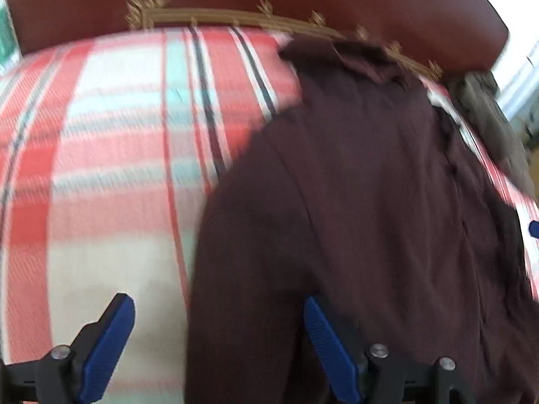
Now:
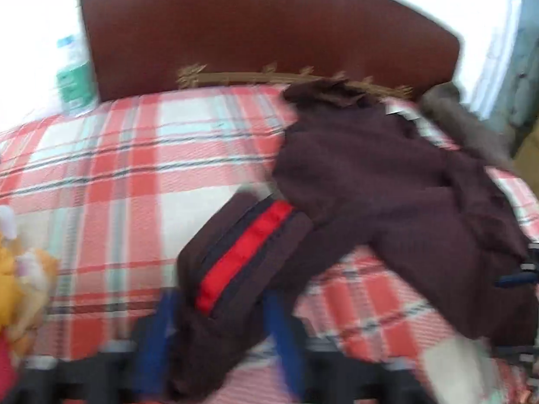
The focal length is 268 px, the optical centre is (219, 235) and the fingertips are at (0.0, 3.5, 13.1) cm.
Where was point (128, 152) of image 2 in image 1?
[23, 151]
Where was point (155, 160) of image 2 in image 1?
[54, 169]
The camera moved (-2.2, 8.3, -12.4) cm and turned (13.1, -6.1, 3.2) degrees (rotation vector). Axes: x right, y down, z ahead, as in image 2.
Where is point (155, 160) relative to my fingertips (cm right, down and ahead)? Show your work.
Match in image 1: (54, 169)
Lens distortion: significant, but it mostly cancels in the depth
With the camera's turn undone = (54, 169) rotated by (-13.1, 6.1, -3.2) degrees = (93, 241)
Shift in y = 241 − 160 = 81 px
Pixels from centre = 241 − 235 = 6 px
Depth = (focal length × move down − pixels from centre × move ahead) / shift = (268 × 8.3 − 6 × (-12.4)) / 81 = (2224.4 − (-74.4)) / 81 = 2298.8 / 81 = 28.4 cm
Right of the camera ≈ -7.1 cm
Down from the camera ≈ -8.2 cm
From the fingertips = (right, down, depth) − fingertips = (-7.1, -8.2, 28.4) − (0.0, 3.5, 13.1) = (-7.1, -11.7, 15.3) cm
If I closed now, would that point be between the fingertips? no
